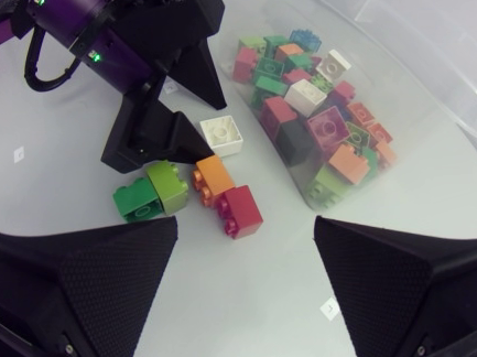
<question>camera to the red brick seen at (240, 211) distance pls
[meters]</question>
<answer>0.178</answer>
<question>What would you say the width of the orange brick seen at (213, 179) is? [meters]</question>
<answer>0.028</answer>
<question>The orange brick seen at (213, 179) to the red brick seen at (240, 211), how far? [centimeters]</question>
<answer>3.3</answer>
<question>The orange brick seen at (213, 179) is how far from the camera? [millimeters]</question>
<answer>189</answer>
